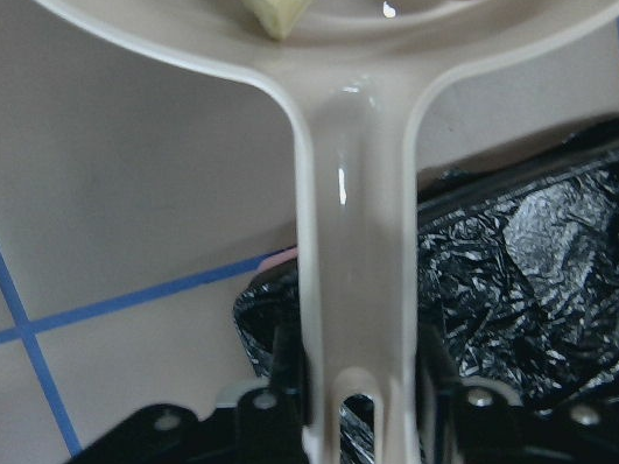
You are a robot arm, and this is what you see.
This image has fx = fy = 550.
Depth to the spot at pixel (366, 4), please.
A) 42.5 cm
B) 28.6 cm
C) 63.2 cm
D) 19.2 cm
D
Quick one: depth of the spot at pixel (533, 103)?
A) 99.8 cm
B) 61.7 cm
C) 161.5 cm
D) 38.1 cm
D
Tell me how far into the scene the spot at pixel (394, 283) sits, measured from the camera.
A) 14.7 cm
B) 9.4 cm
A
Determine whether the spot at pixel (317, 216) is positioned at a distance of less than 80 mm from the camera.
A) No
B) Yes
A
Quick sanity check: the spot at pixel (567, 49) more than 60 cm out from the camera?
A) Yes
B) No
B
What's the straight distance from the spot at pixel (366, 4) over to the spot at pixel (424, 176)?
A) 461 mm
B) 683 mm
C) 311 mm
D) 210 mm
D
